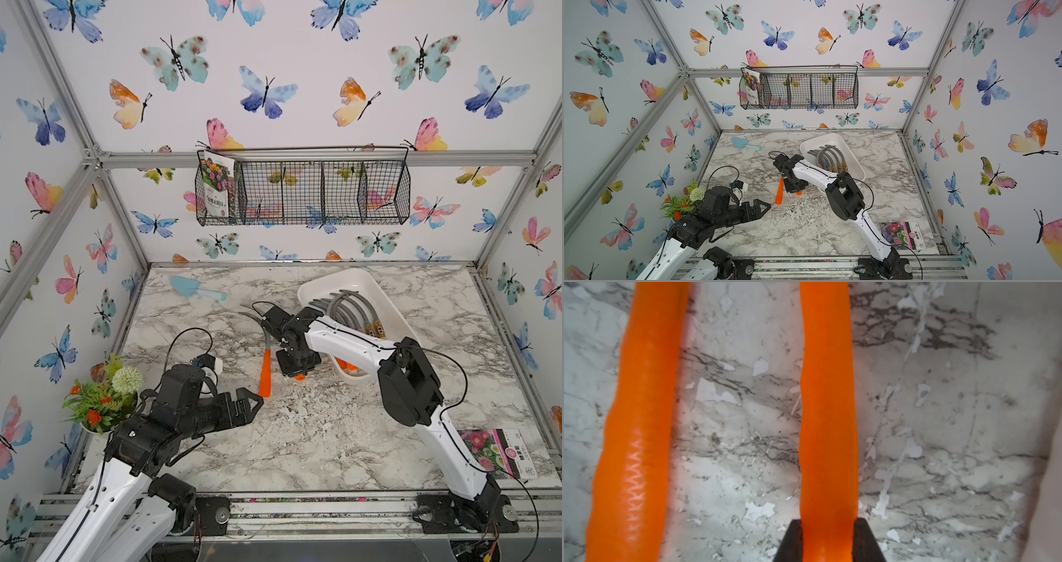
Which way and how far, horizontally and vertically, to line the fingers up with the zigzag-ribbed sickle at pixel 635,434?
1) left 7.3 centimetres, up 4.2 centimetres 2) right 7.3 centimetres, up 4.2 centimetres 3) right 7.3 centimetres, down 4.2 centimetres 4) left 7.3 centimetres, down 4.2 centimetres
1)

Project the fingertip-to-zigzag-ribbed sickle at pixel 635,434 vector onto the approach axis: how long is it? [centimeters]
0.8 centimetres

